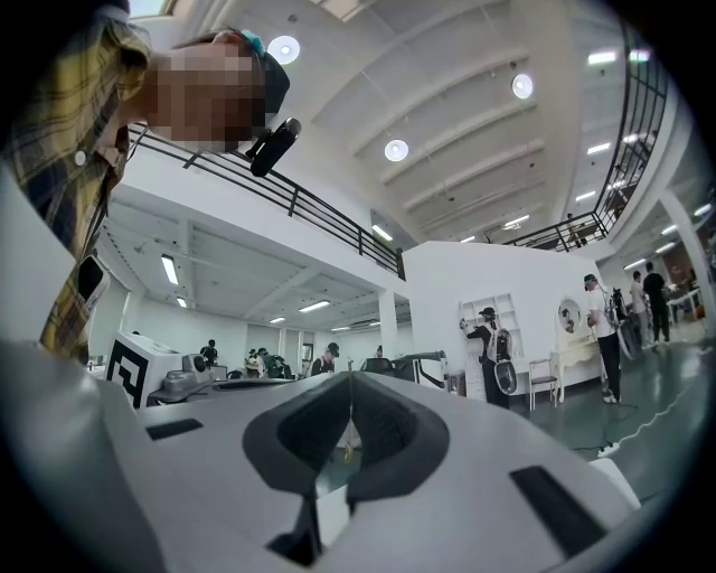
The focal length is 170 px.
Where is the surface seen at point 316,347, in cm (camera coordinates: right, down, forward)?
(-148.3, 225.3, 624.4)

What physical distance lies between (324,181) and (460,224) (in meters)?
5.46

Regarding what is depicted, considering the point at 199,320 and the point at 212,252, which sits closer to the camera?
the point at 212,252

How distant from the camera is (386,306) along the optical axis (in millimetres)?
3009

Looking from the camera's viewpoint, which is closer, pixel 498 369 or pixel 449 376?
pixel 498 369

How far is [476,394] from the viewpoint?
1899 mm

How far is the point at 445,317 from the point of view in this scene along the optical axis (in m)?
2.91

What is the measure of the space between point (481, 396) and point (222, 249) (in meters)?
4.36

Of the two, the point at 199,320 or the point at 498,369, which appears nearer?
the point at 498,369

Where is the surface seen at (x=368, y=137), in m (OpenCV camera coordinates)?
(0.351, -3.744, 3.296)

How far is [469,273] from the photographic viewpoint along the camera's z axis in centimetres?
281.8

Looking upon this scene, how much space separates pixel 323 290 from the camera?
12.040 feet

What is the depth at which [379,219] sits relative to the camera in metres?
5.31

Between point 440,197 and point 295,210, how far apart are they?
4.79 meters

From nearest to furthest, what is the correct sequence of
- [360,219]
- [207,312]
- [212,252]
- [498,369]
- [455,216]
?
[498,369] → [212,252] → [360,219] → [207,312] → [455,216]

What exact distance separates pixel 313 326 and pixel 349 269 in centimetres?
418.1

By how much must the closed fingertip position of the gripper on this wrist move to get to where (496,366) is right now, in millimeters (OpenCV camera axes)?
(1839, 945, 1575)

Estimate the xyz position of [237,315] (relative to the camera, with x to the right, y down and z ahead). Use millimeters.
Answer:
(-3789, 834, 4811)

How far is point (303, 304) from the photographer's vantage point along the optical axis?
173.48 inches

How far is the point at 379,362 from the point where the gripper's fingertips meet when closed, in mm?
1882

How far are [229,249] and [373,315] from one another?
448.3cm

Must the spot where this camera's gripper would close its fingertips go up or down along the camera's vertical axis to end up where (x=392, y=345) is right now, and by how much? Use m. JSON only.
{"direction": "down", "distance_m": 0.890}

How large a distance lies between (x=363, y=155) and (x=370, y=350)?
619.5cm

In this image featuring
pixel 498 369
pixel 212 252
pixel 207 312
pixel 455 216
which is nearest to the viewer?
pixel 498 369

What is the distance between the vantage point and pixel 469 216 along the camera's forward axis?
5271mm

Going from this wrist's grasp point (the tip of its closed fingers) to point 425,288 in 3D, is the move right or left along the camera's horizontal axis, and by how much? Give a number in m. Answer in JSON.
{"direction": "right", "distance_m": 1.512}

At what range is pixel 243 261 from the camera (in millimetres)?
2420
